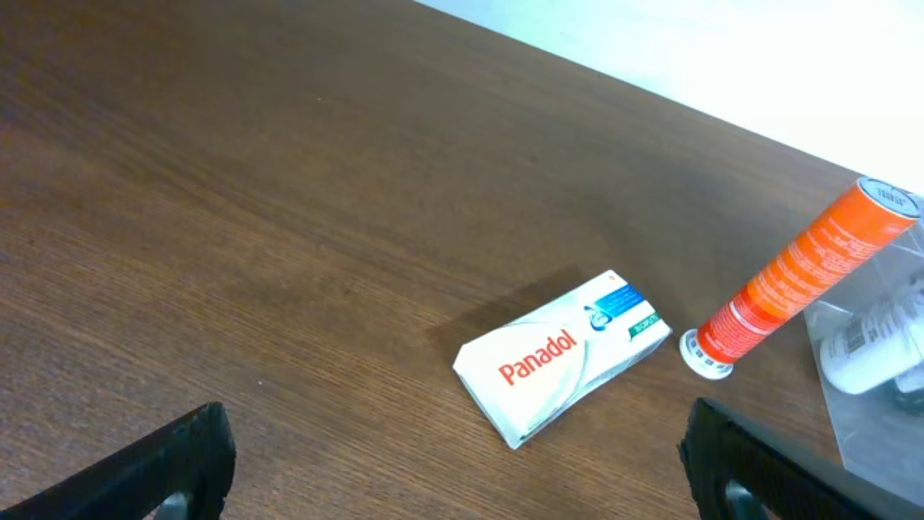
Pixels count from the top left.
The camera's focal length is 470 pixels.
gripper-frame offset to the orange tube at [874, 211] (cm; use signs: + is right and up and forward) ... 18, 0, 12
finger-to-white-and-blue Panadol carton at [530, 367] gap (cm) ... 14
